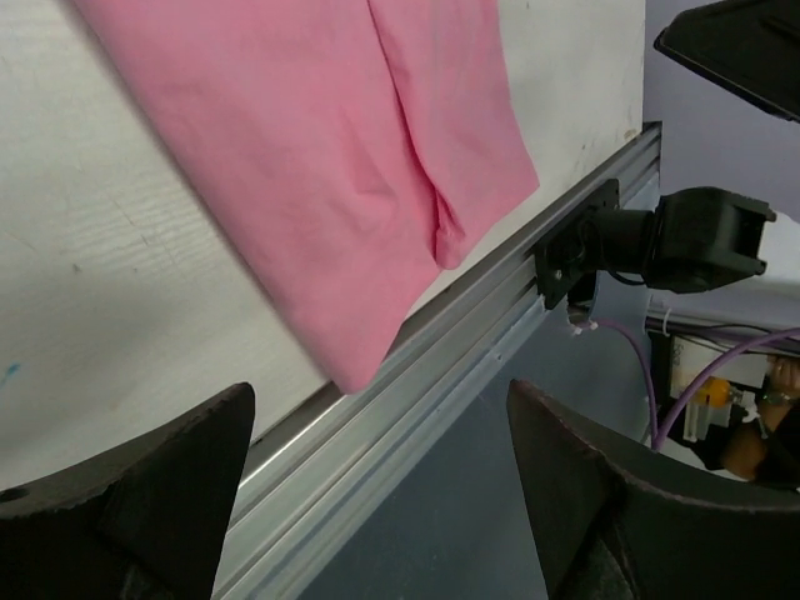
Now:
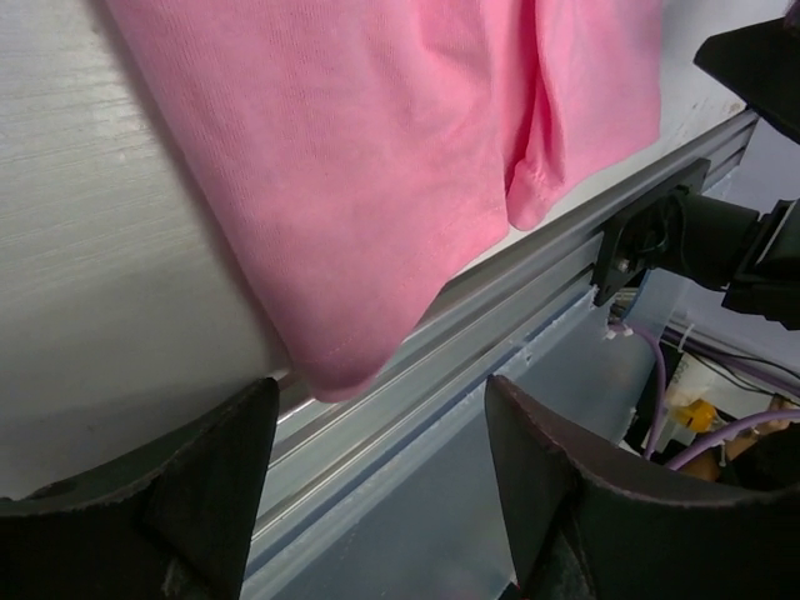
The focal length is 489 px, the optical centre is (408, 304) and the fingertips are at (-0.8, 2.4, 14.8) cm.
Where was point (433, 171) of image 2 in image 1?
[379, 252]
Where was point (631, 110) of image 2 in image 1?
[510, 176]
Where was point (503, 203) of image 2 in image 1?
[430, 257]
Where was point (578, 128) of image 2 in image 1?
[471, 199]
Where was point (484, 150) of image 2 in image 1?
[407, 232]
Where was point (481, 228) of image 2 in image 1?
[421, 275]
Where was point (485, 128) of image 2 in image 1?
[403, 221]
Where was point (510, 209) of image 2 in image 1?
[439, 259]
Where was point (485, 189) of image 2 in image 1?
[416, 252]
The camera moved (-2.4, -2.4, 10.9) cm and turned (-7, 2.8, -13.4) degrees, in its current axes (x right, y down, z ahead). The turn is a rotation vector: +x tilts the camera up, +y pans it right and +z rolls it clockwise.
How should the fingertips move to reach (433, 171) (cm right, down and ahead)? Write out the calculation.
In image 1: (379, 252)
Lens distortion: small
With the camera's turn undone = (379, 252) rotated by (7, -2.8, 13.4) degrees = (375, 182)
Shift in x = 375 - 433 = -58 px
Pixels from centre = 375 - 408 = -33 px
Depth = (focal length * move right - pixels from centre * move ahead) / shift = (489 * (-2.4) - (-33) * 10.9) / (-58) = (-1173.6 - (-359.7)) / (-58) = -813.9 / (-58) = 14.0 cm
Right of the camera = (x - centre x) * depth / focal length = (433 - 408) * 14.0 / 489 = 0.7 cm
Down from the camera = (y - centre y) * depth / focal length = (171 - 304) * 14.0 / 489 = -3.8 cm
Offset = (right, down, depth) - fingertips = (0.7, -3.8, 14.0) - (-0.8, 2.4, 14.8) = (1.5, -6.2, -0.8) cm
Is that point where the fingertips would close? no
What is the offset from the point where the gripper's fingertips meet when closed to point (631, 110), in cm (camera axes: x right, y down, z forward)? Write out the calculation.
In image 1: (510, 176)
Lens distortion: small
With the camera's turn undone = (510, 176) rotated by (7, -2.8, 13.4) degrees = (523, 138)
Shift in x = 523 - 631 = -108 px
Pixels from centre = 523 - 408 = 115 px
Depth = (focal length * move right - pixels from centre * move ahead) / shift = (489 * (-2.4) - 115 * 10.9) / (-108) = (-1173.6 - 1253.5) / (-108) = -2427.1 / (-108) = 22.5 cm
Right of the camera ~ 10.4 cm
Down from the camera ~ -9.0 cm
Offset = (right, down, depth) - fingertips = (10.4, -9.0, 22.5) - (-0.8, 2.4, 14.8) = (11.2, -11.4, 7.7) cm
Is that point where the fingertips would close? no
